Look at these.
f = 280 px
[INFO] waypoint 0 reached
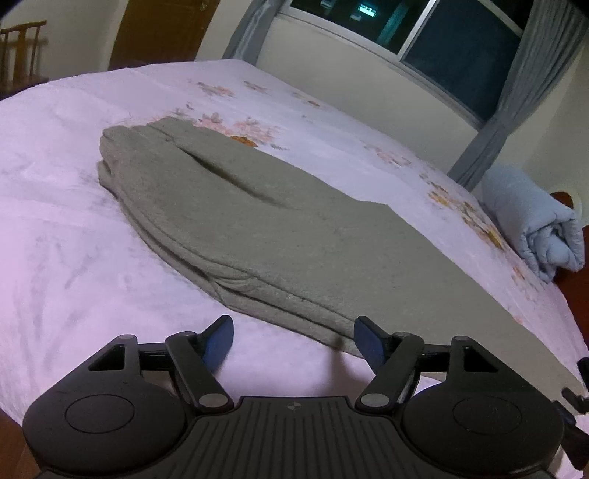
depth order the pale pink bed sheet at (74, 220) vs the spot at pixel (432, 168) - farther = The spot at pixel (432, 168)
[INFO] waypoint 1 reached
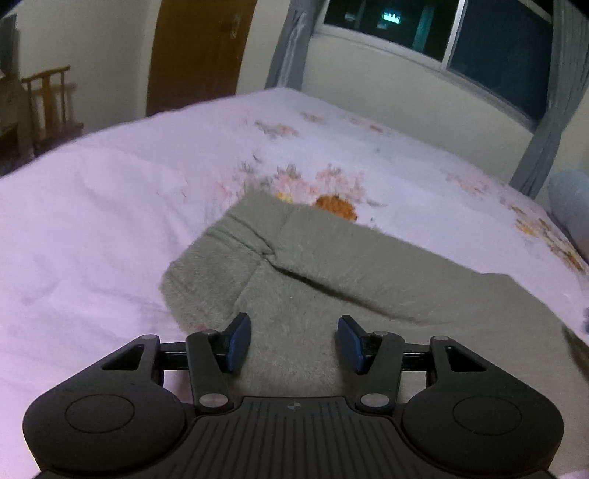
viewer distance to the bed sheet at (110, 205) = 0.229 m
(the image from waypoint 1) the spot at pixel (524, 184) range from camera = 1.276 m
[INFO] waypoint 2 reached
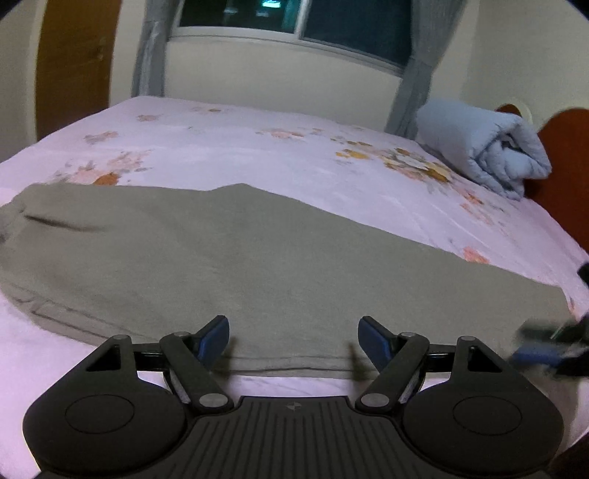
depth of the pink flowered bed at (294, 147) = 0.623 m
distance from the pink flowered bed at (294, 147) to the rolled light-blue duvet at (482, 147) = 0.693 m
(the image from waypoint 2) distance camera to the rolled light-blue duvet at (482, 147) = 0.756 m
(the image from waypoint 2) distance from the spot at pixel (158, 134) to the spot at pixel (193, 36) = 1.268 m
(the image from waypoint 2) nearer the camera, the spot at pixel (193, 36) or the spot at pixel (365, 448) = The spot at pixel (365, 448)
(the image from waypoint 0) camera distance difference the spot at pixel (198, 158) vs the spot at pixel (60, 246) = 0.098 m
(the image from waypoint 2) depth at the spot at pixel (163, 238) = 0.253 m
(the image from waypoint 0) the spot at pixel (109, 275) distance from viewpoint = 0.150 m
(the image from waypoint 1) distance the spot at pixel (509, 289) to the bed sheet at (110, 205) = 0.437 m
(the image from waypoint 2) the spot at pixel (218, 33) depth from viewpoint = 1.244 m
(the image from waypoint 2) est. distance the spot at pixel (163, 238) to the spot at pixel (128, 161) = 0.300 m
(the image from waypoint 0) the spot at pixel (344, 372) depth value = 0.171 m
